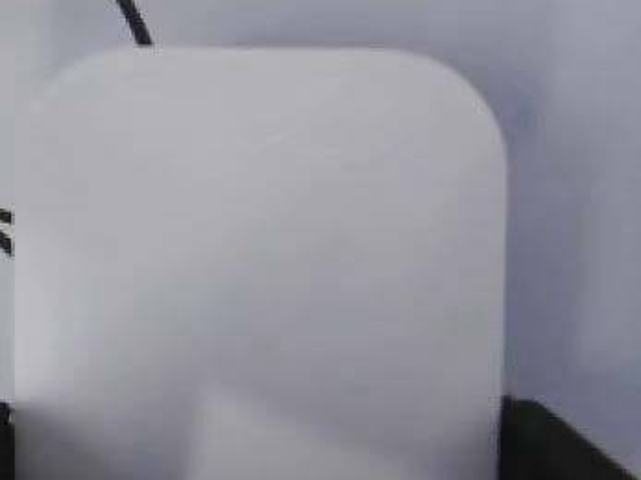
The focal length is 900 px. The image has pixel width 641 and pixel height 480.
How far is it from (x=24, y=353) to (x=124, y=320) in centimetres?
1.3

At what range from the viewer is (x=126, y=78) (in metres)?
0.107

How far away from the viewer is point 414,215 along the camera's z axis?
0.356 feet

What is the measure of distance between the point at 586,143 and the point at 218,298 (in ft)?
0.270

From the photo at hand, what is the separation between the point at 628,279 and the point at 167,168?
92 mm

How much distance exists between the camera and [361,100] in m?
0.109

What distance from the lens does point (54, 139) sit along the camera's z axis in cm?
10.6

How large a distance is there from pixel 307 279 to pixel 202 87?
1.02 inches

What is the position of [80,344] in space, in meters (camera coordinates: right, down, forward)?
(-0.029, 0.013, 0.107)

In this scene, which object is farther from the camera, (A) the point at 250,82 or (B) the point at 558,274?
(B) the point at 558,274

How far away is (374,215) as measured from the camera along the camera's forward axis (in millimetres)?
108

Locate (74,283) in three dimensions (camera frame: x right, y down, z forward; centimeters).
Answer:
(-2.9, 0.5, 10.6)

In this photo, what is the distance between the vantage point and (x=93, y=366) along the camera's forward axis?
10.7 cm

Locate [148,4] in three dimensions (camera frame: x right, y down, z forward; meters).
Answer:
(-0.029, -0.039, 0.151)

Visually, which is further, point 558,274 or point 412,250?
point 558,274

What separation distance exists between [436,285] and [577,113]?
0.215 feet

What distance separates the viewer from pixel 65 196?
4.19 inches

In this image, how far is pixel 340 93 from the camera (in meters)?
0.109

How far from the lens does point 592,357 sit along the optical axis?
0.163 meters

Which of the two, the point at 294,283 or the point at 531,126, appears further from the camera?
the point at 531,126
